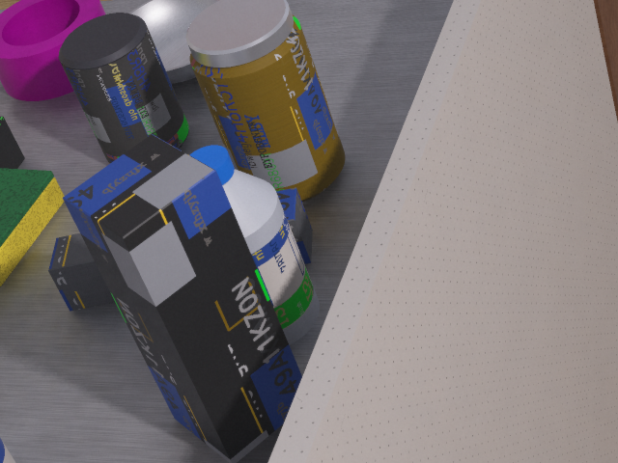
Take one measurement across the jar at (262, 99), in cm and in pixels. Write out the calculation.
Real size ≈ 8.2 cm
Opposite edges: (212, 117), (319, 80)
Size in the image = √((319 − 212)² + (117 − 80)²) = 113 px
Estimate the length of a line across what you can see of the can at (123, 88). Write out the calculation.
Real size ≈ 7.3 cm
Opposite edges: (81, 106), (166, 71)
Size in the image = √((166 − 81)² + (106 − 71)²) = 92 px
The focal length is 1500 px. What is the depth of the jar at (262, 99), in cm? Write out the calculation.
Distance = focal length × real size / size in the image = 1500 × 8.2 / 113 = 108.8 cm
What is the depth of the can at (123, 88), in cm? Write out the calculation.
Distance = focal length × real size / size in the image = 1500 × 7.3 / 92 = 119.0 cm
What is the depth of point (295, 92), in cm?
107.8
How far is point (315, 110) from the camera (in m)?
1.099
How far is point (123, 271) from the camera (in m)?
0.871
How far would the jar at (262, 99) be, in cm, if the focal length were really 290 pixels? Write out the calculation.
Distance = focal length × real size / size in the image = 290 × 8.2 / 113 = 21.0 cm
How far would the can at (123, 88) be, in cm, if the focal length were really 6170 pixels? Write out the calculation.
Distance = focal length × real size / size in the image = 6170 × 7.3 / 92 = 489.6 cm
